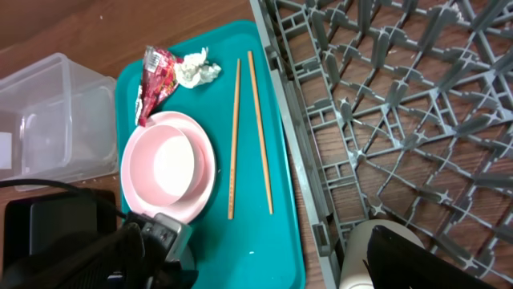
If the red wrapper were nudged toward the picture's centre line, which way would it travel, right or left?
Right

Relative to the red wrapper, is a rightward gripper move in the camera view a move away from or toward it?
Away from

